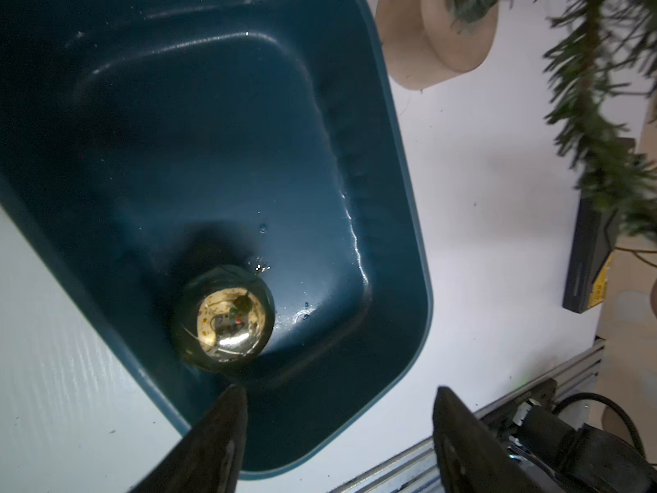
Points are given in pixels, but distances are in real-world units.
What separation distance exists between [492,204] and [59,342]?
1.243 ft

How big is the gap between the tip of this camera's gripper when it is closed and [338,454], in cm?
23.0

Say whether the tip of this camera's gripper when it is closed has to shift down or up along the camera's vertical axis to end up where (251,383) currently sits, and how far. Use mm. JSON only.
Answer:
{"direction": "down", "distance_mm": 48}

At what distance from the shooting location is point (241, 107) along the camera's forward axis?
0.175 m

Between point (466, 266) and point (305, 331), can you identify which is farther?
point (466, 266)

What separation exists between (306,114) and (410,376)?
0.267 m

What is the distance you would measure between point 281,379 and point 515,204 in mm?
318

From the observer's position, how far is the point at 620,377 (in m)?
0.541

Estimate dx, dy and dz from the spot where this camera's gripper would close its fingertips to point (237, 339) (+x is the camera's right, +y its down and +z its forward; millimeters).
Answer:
(-54, -2, 59)

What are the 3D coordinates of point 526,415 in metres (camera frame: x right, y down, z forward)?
(0.299, 0.239, 0.401)

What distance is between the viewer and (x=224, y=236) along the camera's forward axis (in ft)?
0.611

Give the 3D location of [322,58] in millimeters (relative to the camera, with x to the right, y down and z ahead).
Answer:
(-4, -108, 170)

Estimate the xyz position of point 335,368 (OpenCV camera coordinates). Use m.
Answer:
(0.006, 0.090, 0.218)

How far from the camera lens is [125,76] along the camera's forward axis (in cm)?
14.8

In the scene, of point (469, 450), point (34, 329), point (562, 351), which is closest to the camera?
point (469, 450)

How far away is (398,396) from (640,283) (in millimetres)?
575

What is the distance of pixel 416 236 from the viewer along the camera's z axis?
0.183 meters

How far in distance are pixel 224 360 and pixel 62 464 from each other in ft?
0.420

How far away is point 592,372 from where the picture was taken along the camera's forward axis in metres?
0.547

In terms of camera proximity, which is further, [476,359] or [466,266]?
[476,359]

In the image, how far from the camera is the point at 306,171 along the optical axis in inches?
7.96

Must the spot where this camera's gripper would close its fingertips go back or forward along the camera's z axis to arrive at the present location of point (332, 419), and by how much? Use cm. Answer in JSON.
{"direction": "forward", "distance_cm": 9.2}

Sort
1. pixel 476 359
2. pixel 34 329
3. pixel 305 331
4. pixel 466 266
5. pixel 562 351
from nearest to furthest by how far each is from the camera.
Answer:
pixel 34 329 < pixel 305 331 < pixel 466 266 < pixel 476 359 < pixel 562 351

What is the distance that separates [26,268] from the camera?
0.150 metres

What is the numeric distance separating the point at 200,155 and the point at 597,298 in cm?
59.1

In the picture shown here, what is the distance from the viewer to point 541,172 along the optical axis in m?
0.335

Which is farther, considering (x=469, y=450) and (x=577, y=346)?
(x=577, y=346)
